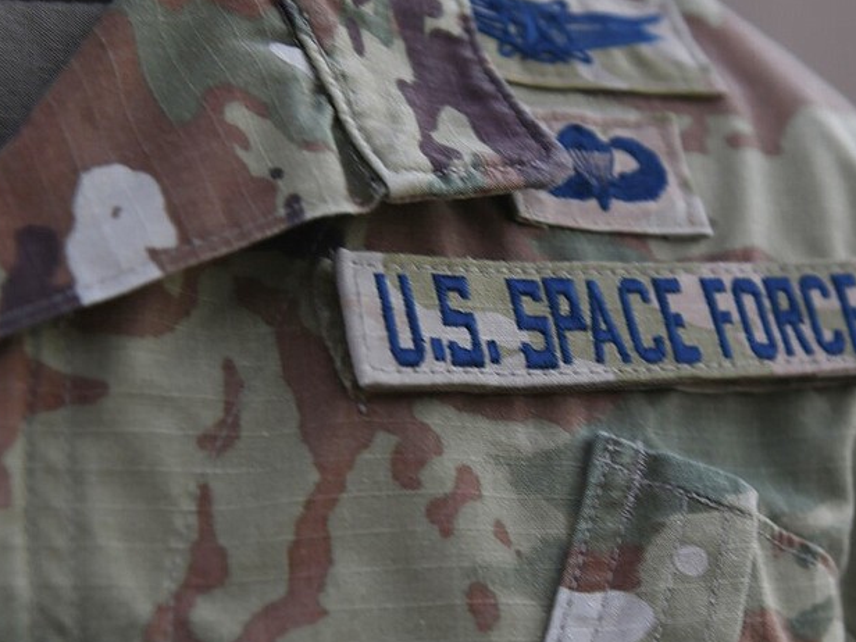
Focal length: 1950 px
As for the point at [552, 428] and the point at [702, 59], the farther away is the point at [702, 59].
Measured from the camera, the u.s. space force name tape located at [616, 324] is 17 inches away.
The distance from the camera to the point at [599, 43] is 19 inches.
